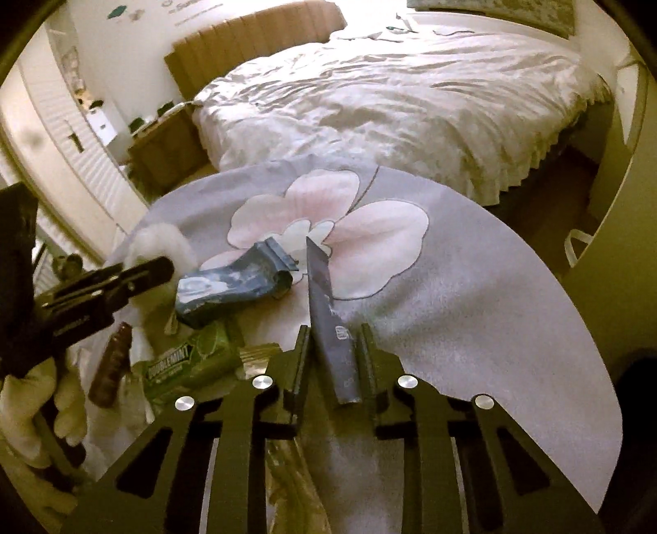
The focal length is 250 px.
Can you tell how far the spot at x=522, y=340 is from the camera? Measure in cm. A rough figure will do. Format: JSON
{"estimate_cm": 9}
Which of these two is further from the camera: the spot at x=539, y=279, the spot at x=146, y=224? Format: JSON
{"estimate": "spot at x=146, y=224"}
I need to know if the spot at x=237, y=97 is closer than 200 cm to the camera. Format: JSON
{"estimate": true}
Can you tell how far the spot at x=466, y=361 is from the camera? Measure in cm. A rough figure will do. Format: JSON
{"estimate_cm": 10}
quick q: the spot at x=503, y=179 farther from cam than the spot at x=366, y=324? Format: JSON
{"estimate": true}
